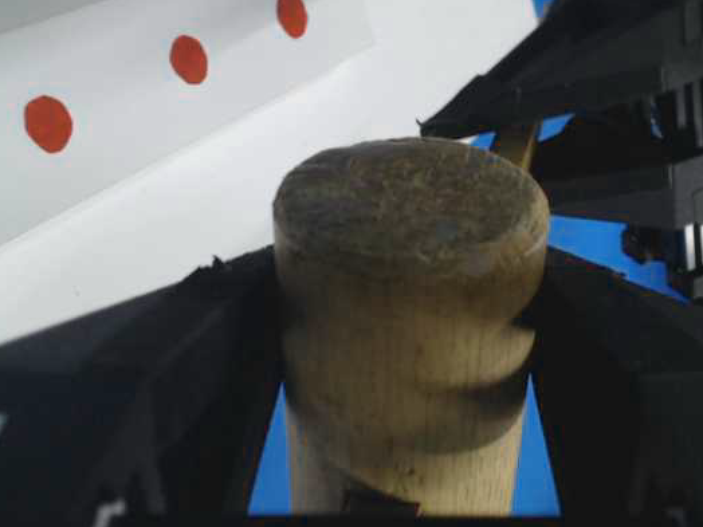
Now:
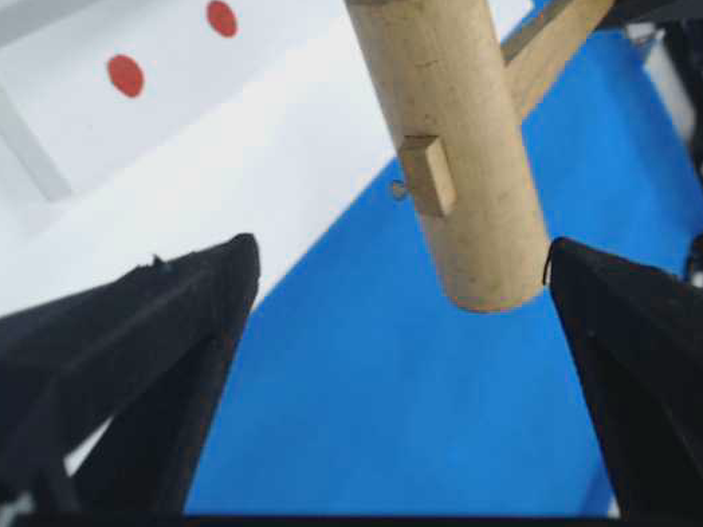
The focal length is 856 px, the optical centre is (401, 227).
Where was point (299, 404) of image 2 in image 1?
out of view
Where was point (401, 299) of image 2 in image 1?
hidden
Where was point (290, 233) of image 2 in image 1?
hidden
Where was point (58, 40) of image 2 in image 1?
out of view
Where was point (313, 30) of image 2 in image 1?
[298, 83]
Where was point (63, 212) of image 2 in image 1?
out of view
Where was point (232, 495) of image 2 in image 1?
out of view
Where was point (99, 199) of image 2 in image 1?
out of view
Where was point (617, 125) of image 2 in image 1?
hidden
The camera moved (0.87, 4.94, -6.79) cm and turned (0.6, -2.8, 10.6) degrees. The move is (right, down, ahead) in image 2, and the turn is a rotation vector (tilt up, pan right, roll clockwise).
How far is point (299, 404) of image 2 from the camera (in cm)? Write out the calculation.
Same point in image 1: out of view, so can't triangulate
Estimated depth ≈ 39.8 cm
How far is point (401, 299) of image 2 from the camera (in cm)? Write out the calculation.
Same point in image 1: hidden, so can't triangulate
Estimated depth ≈ 47.2 cm
